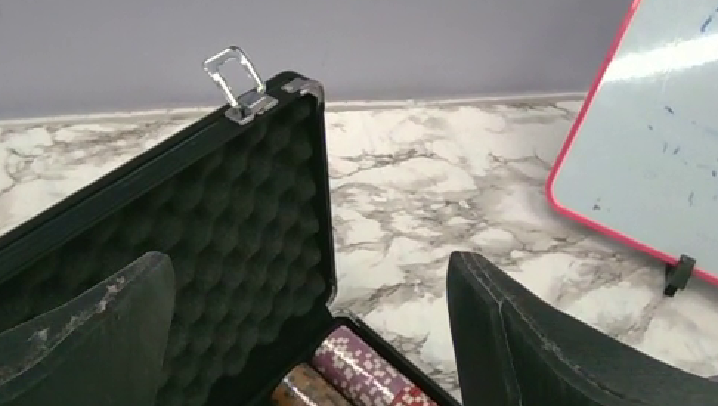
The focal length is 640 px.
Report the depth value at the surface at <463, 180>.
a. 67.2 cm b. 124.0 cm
a
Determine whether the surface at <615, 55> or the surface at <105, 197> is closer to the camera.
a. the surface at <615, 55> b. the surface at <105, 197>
b
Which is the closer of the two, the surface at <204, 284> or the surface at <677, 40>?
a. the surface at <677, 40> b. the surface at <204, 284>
b
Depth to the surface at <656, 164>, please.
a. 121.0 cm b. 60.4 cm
b
